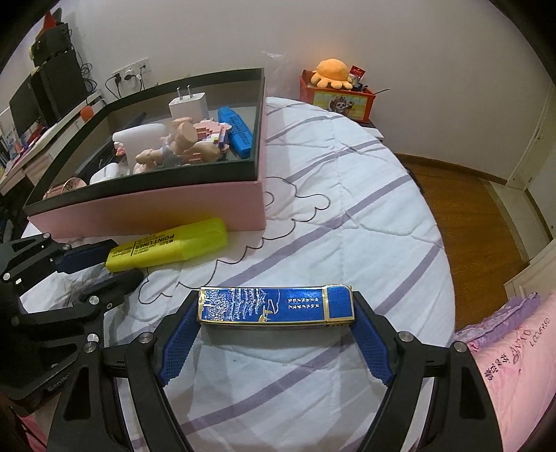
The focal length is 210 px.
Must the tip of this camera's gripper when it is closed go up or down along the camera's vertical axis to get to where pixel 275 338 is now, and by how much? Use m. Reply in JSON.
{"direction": "down", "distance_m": 0.019}

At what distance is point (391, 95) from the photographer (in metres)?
0.91

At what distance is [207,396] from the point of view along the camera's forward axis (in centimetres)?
9.2

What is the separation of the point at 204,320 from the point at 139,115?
0.30 m

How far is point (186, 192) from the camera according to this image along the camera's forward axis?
0.12 meters

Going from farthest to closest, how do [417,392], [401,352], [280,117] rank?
[280,117] > [401,352] > [417,392]

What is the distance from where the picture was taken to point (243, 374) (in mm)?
100

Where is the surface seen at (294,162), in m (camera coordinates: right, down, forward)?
(0.019, -0.071, 0.191)

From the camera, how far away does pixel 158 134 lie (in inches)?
6.33

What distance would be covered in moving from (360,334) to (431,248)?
10.6 centimetres

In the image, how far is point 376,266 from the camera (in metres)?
0.13

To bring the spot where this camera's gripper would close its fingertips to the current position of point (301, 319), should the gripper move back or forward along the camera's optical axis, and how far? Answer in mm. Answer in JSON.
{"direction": "back", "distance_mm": 33}

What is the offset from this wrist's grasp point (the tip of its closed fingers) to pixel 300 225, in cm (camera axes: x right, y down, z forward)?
(1.8, -4.6, 2.3)

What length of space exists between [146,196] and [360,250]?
14.7 centimetres

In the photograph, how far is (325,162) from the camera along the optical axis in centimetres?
19.0

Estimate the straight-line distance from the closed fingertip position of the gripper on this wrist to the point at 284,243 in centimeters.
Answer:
3.7

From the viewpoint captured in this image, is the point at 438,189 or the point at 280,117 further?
the point at 438,189

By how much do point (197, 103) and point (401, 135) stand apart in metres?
1.45

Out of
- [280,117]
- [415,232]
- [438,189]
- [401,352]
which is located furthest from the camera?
[438,189]

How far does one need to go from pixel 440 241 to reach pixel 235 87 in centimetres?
31.4

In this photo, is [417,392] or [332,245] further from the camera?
[332,245]

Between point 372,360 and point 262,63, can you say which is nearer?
point 372,360

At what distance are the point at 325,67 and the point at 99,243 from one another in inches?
39.38

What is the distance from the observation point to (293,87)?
0.90 metres

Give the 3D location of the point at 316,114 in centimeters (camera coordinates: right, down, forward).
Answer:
(5.5, -16.1, 24.3)

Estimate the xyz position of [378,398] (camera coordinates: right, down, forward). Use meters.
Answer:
(0.060, 0.092, 0.086)

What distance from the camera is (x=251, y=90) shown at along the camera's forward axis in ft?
0.83
